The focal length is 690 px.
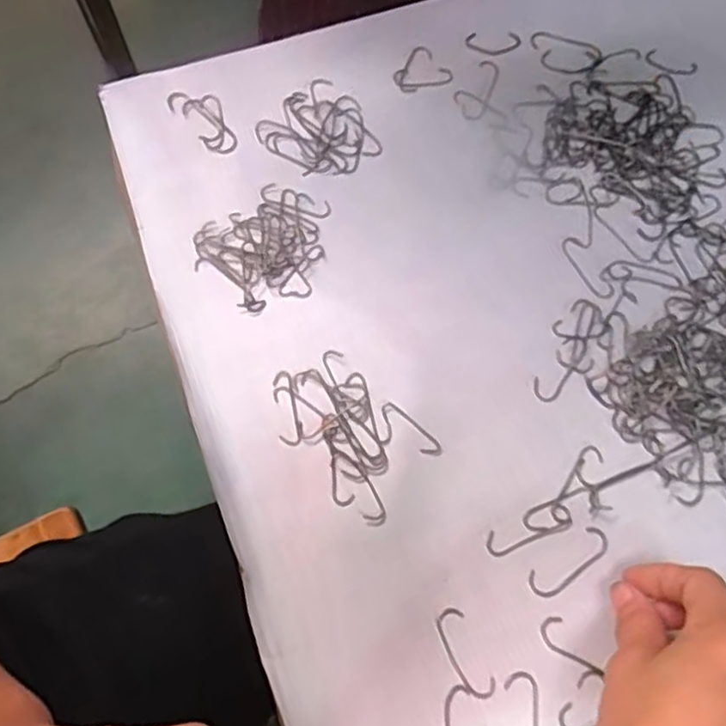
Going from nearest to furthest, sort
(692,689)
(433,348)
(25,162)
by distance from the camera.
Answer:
(692,689)
(433,348)
(25,162)

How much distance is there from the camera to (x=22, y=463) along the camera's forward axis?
1.082 metres

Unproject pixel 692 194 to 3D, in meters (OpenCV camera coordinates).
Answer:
(0.199, -0.102, 0.417)

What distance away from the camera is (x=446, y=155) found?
1.390ft

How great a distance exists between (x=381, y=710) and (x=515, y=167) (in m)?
0.310

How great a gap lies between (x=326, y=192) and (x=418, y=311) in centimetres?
9.5

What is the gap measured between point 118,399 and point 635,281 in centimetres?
92.6

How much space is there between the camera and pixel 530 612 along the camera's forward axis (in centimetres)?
34.0

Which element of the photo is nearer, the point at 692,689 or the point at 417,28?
the point at 692,689

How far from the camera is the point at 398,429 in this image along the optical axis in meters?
0.363

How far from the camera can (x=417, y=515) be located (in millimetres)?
350

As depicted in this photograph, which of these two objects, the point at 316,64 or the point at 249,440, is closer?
the point at 249,440

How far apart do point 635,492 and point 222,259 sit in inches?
10.10

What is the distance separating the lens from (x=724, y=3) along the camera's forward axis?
18.28 inches

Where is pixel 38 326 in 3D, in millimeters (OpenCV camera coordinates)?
(-567, -63, 1195)

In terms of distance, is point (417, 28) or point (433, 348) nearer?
point (433, 348)

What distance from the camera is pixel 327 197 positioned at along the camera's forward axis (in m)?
0.412

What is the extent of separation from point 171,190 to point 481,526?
260 mm

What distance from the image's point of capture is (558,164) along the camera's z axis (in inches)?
16.59

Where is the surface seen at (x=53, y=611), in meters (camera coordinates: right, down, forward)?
(-0.181, 0.145, 0.403)

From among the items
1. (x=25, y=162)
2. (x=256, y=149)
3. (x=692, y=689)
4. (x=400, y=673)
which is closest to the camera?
(x=692, y=689)

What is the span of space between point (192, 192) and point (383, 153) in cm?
11.9

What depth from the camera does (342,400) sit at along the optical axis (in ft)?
1.207
